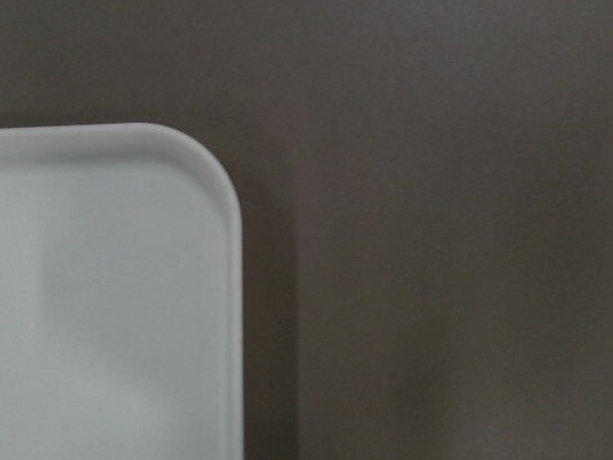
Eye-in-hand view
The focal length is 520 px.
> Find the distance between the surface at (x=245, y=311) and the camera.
18.6 centimetres
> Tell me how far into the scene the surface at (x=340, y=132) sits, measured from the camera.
18.2 centimetres
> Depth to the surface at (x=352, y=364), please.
18.4 centimetres
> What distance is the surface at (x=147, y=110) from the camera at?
18.7 centimetres
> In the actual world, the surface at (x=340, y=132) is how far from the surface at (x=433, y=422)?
10.5 centimetres
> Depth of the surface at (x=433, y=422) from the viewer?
18.3 centimetres
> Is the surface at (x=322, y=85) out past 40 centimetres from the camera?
no
